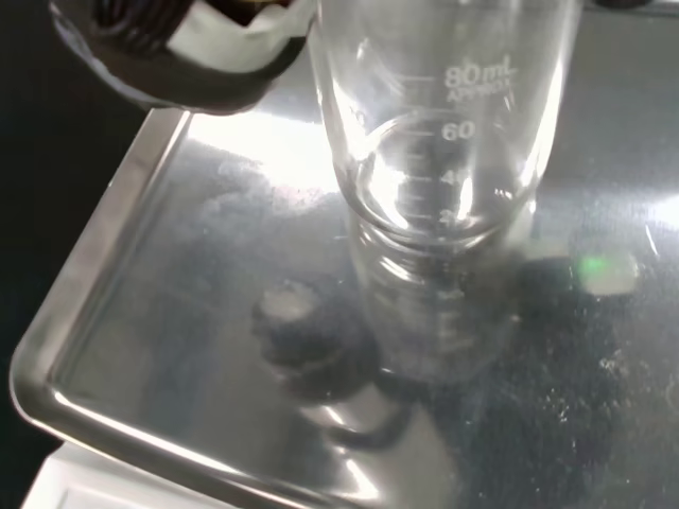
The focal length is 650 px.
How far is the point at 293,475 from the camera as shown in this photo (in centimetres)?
13.3

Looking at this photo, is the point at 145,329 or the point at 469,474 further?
the point at 145,329

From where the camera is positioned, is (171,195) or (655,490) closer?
(655,490)

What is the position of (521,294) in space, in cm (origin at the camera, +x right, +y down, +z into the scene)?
(4.0, 0.9, 14.5)

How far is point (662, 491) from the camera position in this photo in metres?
0.121

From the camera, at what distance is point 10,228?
0.608ft

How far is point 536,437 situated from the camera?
0.129 meters

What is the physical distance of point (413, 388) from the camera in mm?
138

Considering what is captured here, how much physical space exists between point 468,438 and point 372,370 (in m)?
0.024

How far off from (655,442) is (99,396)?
117 millimetres

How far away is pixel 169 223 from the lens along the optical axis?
167 mm

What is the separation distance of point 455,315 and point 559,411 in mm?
29

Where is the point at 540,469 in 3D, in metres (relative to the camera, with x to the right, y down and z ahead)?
(0.038, 0.041, 0.126)

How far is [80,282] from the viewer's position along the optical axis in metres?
0.159

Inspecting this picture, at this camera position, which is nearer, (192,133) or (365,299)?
(365,299)

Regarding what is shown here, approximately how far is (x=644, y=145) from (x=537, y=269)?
0.044 meters

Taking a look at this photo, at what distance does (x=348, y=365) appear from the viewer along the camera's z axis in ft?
0.467
